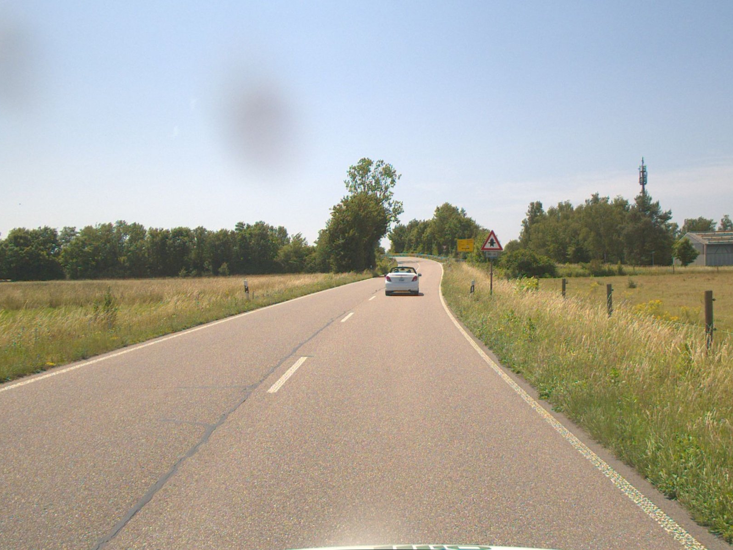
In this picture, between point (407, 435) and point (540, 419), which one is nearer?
point (407, 435)

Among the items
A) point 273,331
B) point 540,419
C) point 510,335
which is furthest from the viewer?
point 273,331

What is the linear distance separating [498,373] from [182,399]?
4.75 m

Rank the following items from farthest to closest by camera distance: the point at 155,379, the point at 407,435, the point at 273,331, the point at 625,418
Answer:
the point at 273,331 > the point at 155,379 > the point at 407,435 > the point at 625,418

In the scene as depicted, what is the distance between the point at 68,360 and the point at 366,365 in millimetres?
4800

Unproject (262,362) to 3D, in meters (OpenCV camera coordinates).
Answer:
(-1.68, 1.35, 12.02)

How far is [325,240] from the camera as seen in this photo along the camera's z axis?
78.9 meters

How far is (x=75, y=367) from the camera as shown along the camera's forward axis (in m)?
11.4

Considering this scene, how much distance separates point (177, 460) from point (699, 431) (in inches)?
171

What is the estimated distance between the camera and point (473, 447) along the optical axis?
6.37 meters

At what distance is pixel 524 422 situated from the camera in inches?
296

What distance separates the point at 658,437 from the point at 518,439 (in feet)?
4.24

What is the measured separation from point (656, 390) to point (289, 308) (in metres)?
19.2

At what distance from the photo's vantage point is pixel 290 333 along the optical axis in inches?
680

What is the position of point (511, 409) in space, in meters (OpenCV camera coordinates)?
(1.64, 1.44, 8.30)

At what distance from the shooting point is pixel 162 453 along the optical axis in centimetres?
619

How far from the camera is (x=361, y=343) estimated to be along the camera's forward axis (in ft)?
49.4

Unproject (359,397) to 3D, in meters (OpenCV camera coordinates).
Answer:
(-0.08, 1.40, 8.93)

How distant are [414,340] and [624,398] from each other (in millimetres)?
8486

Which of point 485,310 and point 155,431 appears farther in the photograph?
point 485,310

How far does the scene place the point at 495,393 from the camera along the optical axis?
368 inches

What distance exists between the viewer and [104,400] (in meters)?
8.61

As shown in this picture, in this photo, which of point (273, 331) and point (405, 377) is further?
point (273, 331)
